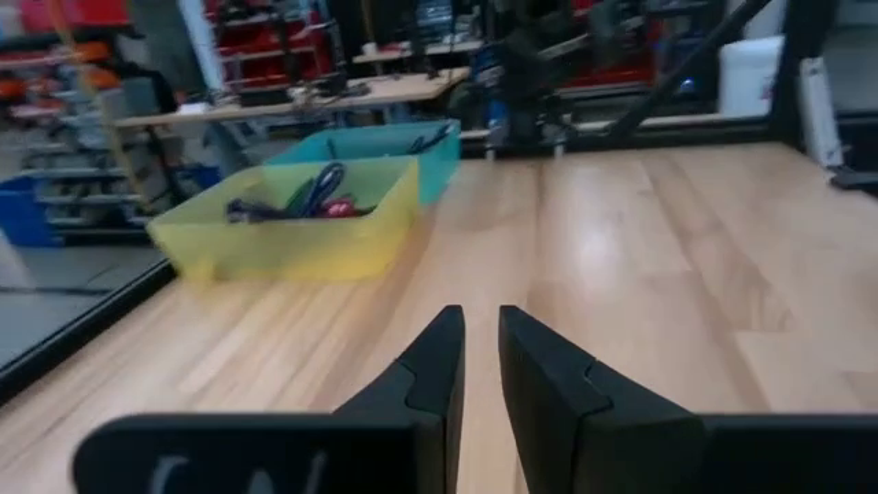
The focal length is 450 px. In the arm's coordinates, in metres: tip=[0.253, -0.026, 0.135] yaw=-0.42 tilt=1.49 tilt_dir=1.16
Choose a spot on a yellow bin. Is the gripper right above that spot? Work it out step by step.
Yellow bin: at (287, 240)
Spot straight below the gripper: below the picture
Error right in the picture ≈ -0.167 m
Error up in the picture ≈ 0.295 m
Picture right, in the arm's axes = (cos(yaw), sin(yaw)) = (cos(-0.42), sin(-0.42)) = (0.913, -0.408)
Picture up, in the arm's axes = (-sin(yaw), cos(yaw)) = (0.408, 0.913)
Move = error right × picture right + error up × picture up = -0.167 × (0.913, -0.408) + 0.295 × (0.408, 0.913) = (-0.032, 0.337) m
New position = tip + move = (0.253, -0.026) + (-0.032, 0.337) = (0.221, 0.311) m
Distance to move = √((-0.032)² + 0.337²) = 0.339 m
Lined up (within 0.02 m)? 0.339 ≥ 0.02, so no
